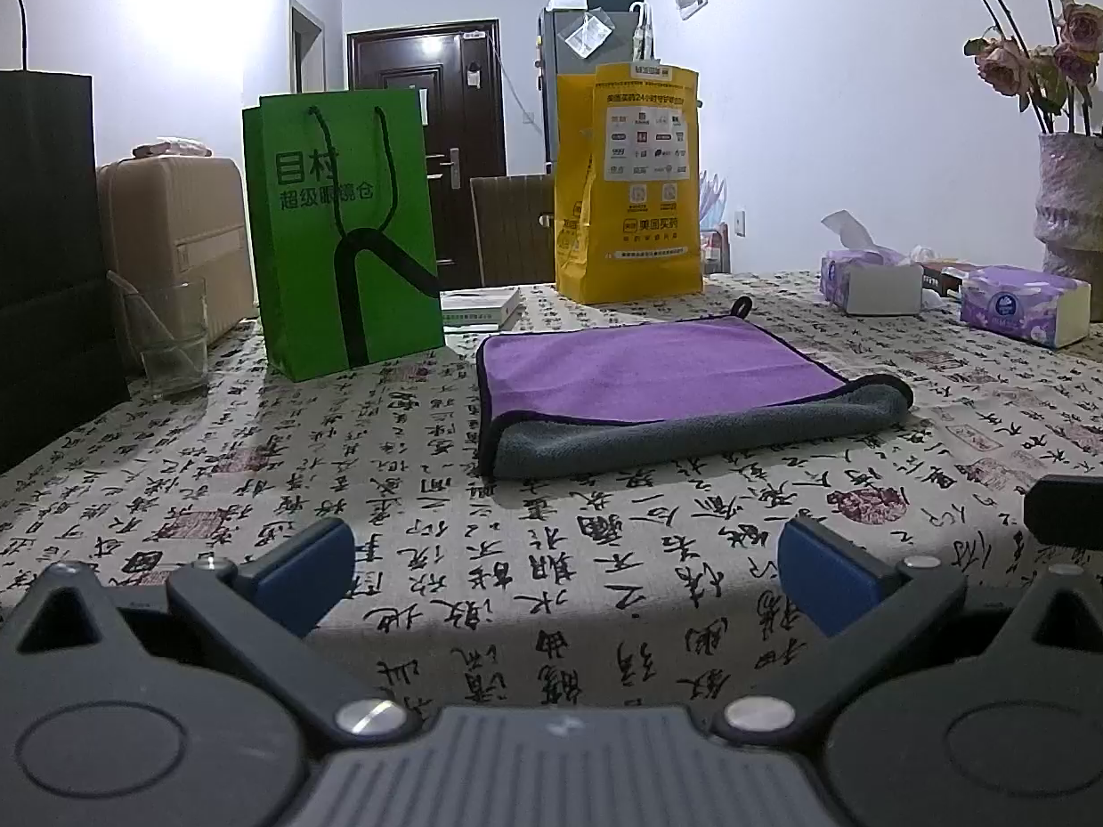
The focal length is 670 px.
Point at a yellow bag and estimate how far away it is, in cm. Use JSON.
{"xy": [628, 158], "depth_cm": 79.6}
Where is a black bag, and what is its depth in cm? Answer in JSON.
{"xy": [29, 279], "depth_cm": 42.1}
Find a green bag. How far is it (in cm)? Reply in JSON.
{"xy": [336, 178], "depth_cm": 58.3}
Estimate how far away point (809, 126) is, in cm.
165.9
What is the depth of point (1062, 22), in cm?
53.2
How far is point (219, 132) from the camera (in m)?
2.653
